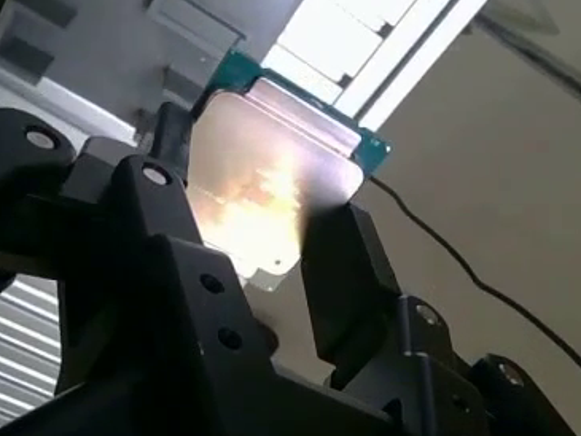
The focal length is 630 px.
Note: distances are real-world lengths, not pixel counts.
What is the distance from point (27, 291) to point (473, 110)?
3.511 feet

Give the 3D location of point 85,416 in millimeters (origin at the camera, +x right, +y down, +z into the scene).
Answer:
(-22, 22, 67)

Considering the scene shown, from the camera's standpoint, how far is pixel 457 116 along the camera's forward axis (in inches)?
52.30

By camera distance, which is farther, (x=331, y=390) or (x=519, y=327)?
(x=519, y=327)

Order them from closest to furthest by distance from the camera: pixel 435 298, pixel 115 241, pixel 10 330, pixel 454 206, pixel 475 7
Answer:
1. pixel 115 241
2. pixel 475 7
3. pixel 10 330
4. pixel 454 206
5. pixel 435 298

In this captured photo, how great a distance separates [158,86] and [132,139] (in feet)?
0.141

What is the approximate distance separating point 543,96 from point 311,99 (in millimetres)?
1306

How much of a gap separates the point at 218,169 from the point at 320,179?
0.078ft

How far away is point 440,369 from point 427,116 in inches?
50.08

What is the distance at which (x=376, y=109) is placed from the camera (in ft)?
1.360

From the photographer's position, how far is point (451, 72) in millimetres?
1277

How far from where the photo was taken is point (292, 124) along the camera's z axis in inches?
5.49

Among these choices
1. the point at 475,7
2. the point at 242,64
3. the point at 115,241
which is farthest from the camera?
the point at 475,7

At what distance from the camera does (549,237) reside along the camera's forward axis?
4.973ft

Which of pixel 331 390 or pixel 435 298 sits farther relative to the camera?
pixel 435 298

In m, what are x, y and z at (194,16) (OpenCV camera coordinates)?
(-0.055, -0.115, 0.352)

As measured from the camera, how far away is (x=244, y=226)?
15.3 cm

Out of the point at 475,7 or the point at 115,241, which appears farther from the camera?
the point at 475,7

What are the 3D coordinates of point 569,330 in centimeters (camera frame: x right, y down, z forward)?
(71.7, 28.9, 168.5)

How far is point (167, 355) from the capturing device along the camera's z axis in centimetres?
7.6

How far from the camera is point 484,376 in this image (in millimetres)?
114

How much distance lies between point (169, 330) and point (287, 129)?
7.2 centimetres

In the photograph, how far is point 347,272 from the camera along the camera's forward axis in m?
0.139
